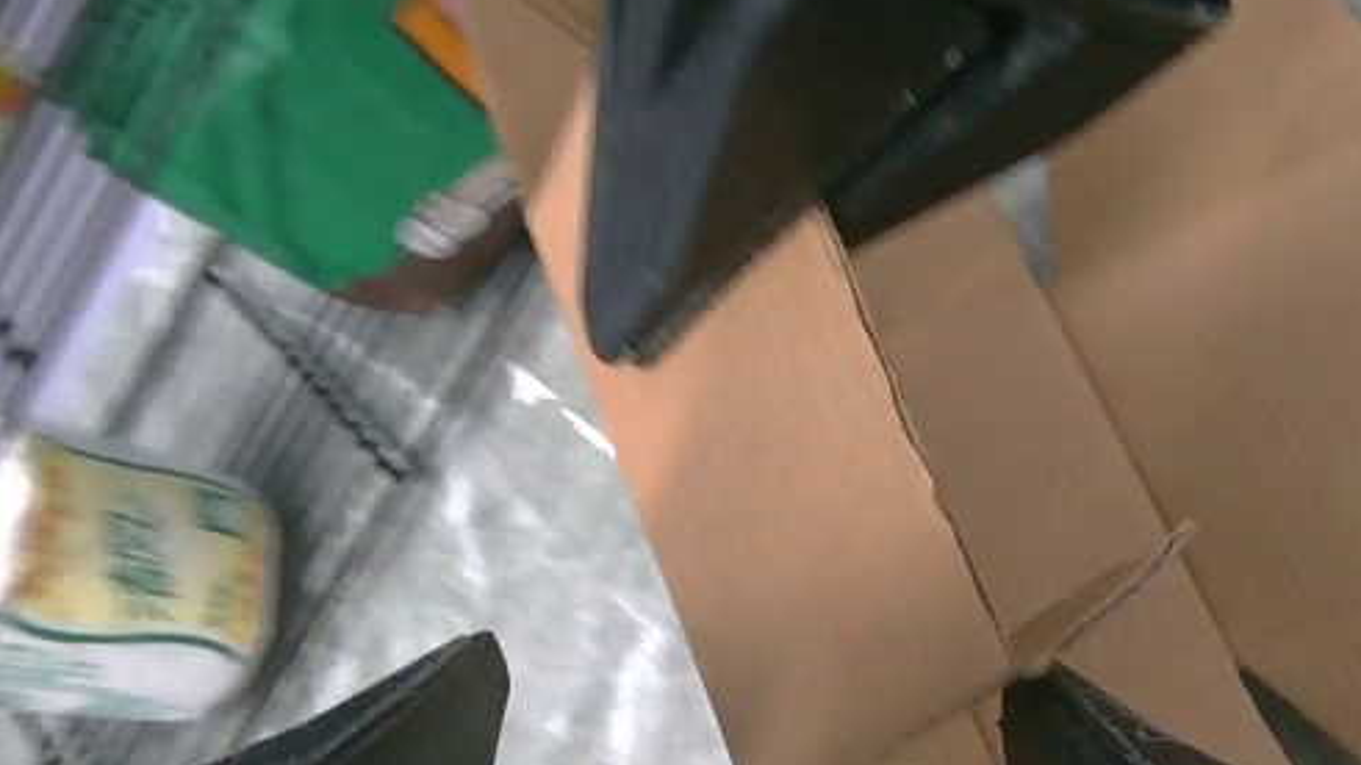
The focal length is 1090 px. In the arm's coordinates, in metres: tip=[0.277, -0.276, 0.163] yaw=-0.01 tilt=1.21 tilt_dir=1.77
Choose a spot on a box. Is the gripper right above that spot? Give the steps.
Box: pixel (910, 464)
Where the gripper would land: (748, 668)
Gap right in the image ~ 0.035 m
Gap up in the image ~ 0.015 m
Image right, in the arm's axes = (cos(yaw), sin(yaw)) = (cos(-0.01), sin(-0.01)) = (1.000, -0.010)
Image up, in the arm's axes = (-sin(yaw), cos(yaw)) = (0.010, 1.000)
Move = gap right * image right + gap up * image up = 0.035 * (1.000, -0.010) + 0.015 * (0.010, 1.000) = (0.035, 0.015) m
Target = tip + move = (0.277, -0.276) + (0.035, 0.015) = (0.312, -0.261) m
Length of the move = sqrt(0.035**2 + 0.015**2) = 0.038 m
Lined up (within 0.02 m)? 0.038 >= 0.02, so no
